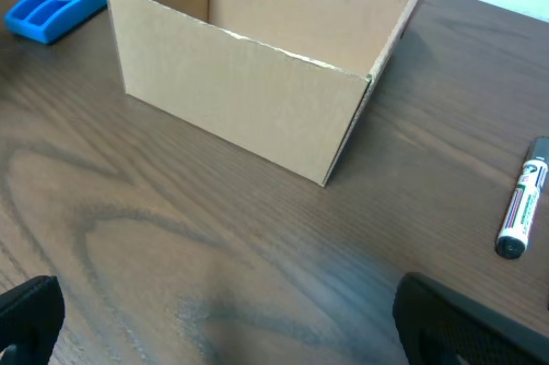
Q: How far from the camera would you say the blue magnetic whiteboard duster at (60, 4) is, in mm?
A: 368 mm
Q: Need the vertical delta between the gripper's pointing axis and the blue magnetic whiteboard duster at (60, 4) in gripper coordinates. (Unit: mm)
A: up: 77 mm
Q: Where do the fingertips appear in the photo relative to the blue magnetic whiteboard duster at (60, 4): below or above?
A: below
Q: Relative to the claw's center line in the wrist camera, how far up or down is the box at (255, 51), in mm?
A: up: 48 mm
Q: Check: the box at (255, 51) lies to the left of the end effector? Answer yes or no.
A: no
